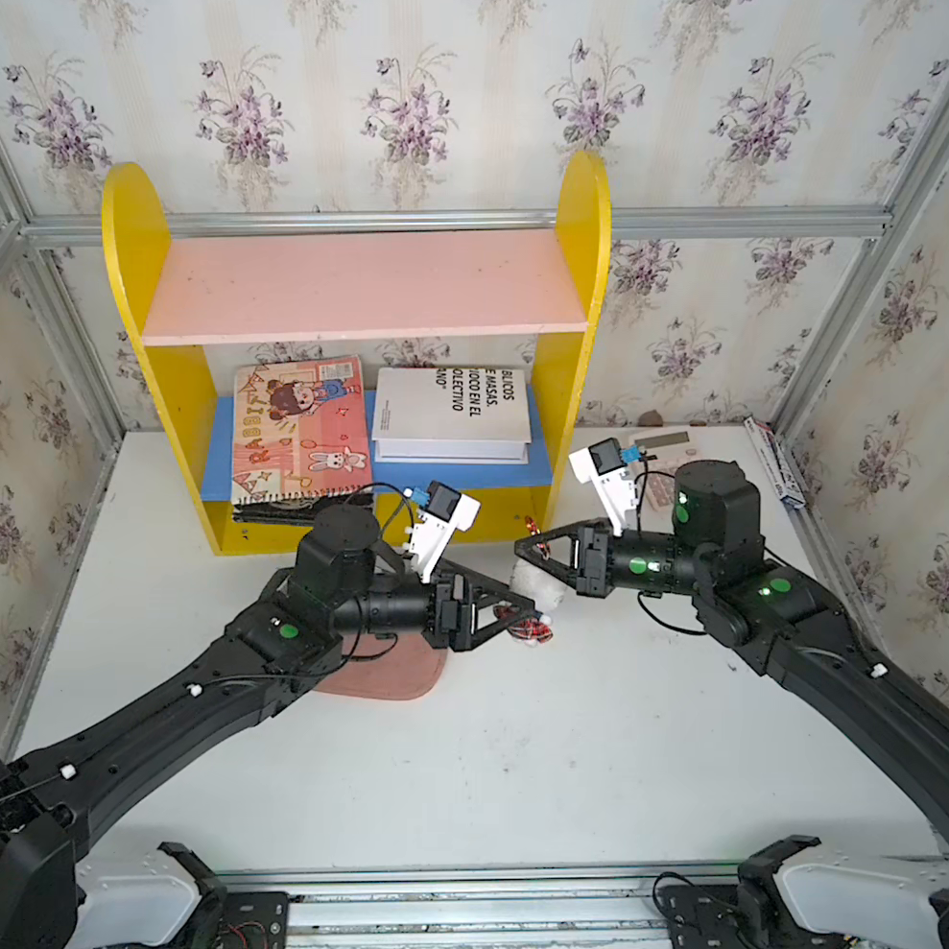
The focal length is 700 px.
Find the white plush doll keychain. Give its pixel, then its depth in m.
(548, 594), 0.696 m
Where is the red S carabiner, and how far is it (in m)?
(532, 632), 0.692 m
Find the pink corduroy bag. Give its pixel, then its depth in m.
(389, 664), 0.908 m
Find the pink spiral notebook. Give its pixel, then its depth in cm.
(301, 432), 102.1 cm
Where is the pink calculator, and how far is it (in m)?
(660, 488), 1.131 m
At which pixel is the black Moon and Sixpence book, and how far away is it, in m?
(277, 510), 1.082 m
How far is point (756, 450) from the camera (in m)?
1.20
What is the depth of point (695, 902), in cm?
75.8
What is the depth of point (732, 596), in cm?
57.2
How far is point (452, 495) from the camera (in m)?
0.65
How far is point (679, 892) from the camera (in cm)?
75.5
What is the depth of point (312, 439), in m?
1.01
